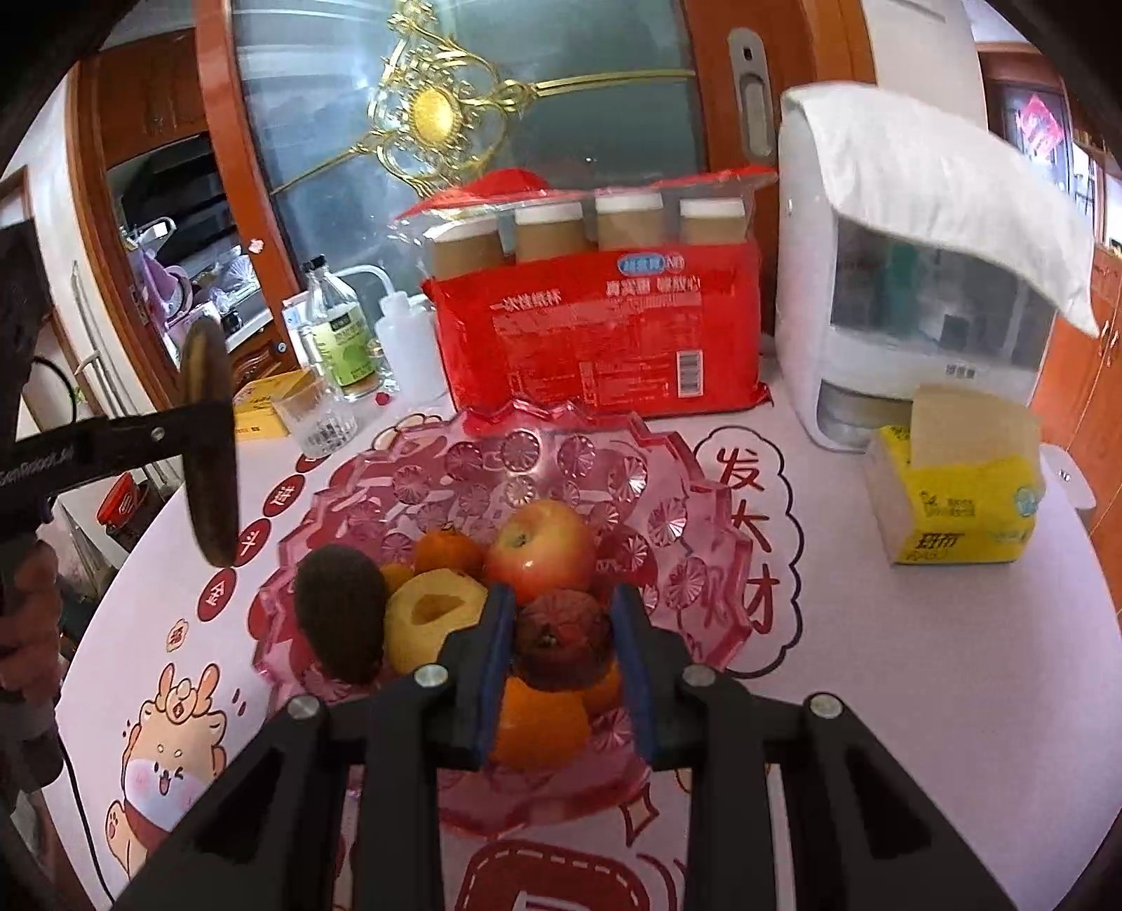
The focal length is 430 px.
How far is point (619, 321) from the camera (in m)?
0.32
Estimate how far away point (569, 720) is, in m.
0.14
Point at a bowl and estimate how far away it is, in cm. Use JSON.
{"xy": [673, 490], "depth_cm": 24.0}
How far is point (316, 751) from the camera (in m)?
0.06
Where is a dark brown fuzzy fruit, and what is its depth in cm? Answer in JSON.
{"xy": [340, 617], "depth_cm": 18.9}
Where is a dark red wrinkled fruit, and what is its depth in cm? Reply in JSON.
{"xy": [561, 641], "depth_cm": 10.8}
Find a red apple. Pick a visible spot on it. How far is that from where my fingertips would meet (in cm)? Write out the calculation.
Where the fingertips would meet: at (566, 600), depth ≈ 12.9 cm
Red apple: at (540, 546), depth ≈ 22.1 cm
Forward = object depth - fingertip depth = 22.1 - 12.9 = 9.2 cm
Right of the fingertips ≈ -1.3 cm
Down from the fingertips ≈ -0.3 cm
Straight-line distance = sqrt(forward^2 + right^2 + down^2) = sqrt(9.2^2 + (-1.3)^2 + (-0.3)^2) = 9.3 cm
